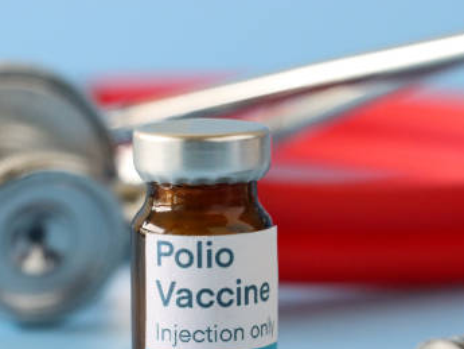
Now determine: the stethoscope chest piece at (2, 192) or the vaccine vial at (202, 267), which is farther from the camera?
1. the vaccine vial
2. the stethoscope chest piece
2. the stethoscope chest piece
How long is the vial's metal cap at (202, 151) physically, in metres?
0.020 m
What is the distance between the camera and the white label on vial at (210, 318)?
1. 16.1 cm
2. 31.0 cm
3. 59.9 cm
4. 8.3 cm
2. 31.0 cm
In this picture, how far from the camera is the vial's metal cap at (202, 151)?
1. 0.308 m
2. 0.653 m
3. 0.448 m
1. 0.308 m
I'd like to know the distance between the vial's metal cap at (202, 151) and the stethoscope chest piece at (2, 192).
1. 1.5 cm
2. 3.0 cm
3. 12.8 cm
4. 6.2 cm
4. 6.2 cm
